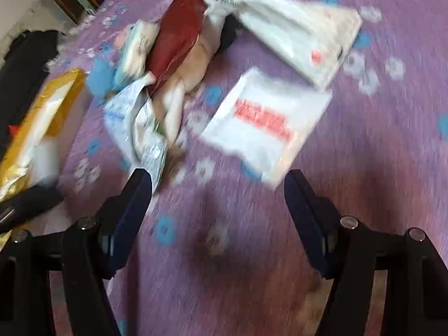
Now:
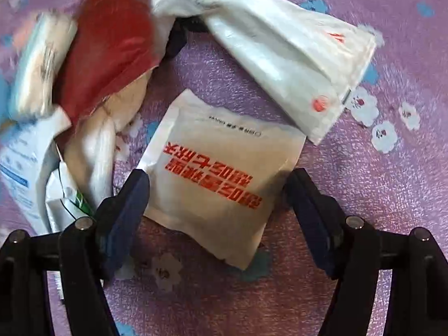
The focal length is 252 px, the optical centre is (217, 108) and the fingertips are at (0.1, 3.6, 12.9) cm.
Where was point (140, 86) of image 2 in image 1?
[201, 63]
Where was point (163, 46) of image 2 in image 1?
[217, 38]
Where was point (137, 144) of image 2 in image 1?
[199, 100]
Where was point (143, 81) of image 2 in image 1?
[203, 59]
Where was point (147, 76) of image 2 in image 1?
[207, 56]
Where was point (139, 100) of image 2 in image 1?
[201, 72]
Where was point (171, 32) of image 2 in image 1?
[223, 30]
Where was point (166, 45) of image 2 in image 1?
[220, 38]
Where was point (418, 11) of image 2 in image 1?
out of view
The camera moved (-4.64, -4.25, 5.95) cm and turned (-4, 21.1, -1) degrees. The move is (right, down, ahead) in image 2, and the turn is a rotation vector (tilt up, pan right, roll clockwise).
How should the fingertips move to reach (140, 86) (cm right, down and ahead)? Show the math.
Match in image 1: (201, 63)
Lens distortion: small
Without the rotation = (201, 63) rotated by (4, -21.1, 1) degrees = (101, 38)
Parallax in y = 38 - 86 = -48 px
Pixels from centre = 38 - 108 = -70 px
Depth = (focal length × move down - pixels from centre × move ahead) / parallax = (252 × (-4.25) - (-70) × 5.95) / (-48) = (-1071 - (-416.5)) / (-48) = -654.5 / (-48) = 13.6 cm
Right of the camera = (x - centre x) × depth / focal length = (140 - 217) × 13.6 / 252 = -4.2 cm
Down from the camera = (y - centre y) × depth / focal length = (86 - 108) × 13.6 / 252 = -1.2 cm
From the fingertips = (right, down, depth) - fingertips = (-4.2, -1.2, 13.6) - (0.1, 3.6, 12.9) = (-4.3, -4.8, 0.7) cm
Would closing now pinch that exact spot? no
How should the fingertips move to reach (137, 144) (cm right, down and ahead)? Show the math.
Match in image 1: (199, 100)
Lens distortion: small
Without the rotation = (199, 100) rotated by (4, -21.1, 1) degrees = (98, 79)
Parallax in y = 79 - 144 = -65 px
Pixels from centre = 79 - 108 = -29 px
Depth = (focal length × move down - pixels from centre × move ahead) / parallax = (252 × (-4.25) - (-29) × 5.95) / (-65) = (-1071 - (-172.55)) / (-65) = -898.45 / (-65) = 13.8 cm
Right of the camera ≈ -4.6 cm
Down from the camera ≈ 2.1 cm
From the fingertips = (right, down, depth) - fingertips = (-4.6, 2.1, 13.8) - (0.1, 3.6, 12.9) = (-4.7, -1.5, 0.9) cm
Would closing now pinch that exact spot? maybe
